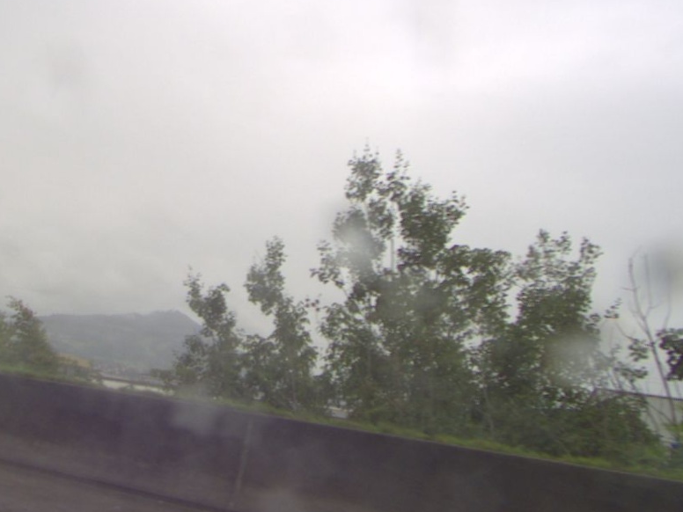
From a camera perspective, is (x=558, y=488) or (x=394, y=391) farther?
(x=394, y=391)

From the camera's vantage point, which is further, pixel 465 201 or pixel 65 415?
pixel 465 201

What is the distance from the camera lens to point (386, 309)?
1741 centimetres

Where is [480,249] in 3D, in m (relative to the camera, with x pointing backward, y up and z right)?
(-19.58, 0.08, 2.82)

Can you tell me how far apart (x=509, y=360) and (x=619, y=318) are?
249 centimetres

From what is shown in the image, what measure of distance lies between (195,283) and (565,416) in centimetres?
788

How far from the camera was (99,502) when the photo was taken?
28.5 ft

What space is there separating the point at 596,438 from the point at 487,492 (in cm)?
901

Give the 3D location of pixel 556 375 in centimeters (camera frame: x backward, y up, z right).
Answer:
(-1927, -244, 435)

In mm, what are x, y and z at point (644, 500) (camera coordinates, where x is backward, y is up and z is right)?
(-8502, -2170, 2708)

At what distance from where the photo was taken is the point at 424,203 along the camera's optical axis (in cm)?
1626

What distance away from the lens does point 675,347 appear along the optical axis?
18623mm

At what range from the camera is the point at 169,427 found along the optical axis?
1019 cm

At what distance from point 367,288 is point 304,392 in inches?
198

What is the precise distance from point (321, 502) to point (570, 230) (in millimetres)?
9862

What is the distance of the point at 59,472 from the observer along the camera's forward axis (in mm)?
10235

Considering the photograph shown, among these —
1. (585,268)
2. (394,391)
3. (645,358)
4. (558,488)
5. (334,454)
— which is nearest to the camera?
(558,488)

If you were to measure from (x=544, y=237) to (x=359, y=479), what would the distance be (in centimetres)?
968

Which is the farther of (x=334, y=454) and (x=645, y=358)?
(x=645, y=358)

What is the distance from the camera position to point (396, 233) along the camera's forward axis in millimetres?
17318

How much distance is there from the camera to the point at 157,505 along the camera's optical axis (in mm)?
9313

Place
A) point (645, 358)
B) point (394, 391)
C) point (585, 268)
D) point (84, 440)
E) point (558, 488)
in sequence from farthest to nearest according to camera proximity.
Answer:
point (585, 268) → point (394, 391) → point (645, 358) → point (84, 440) → point (558, 488)

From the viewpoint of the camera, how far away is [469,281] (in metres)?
20.0
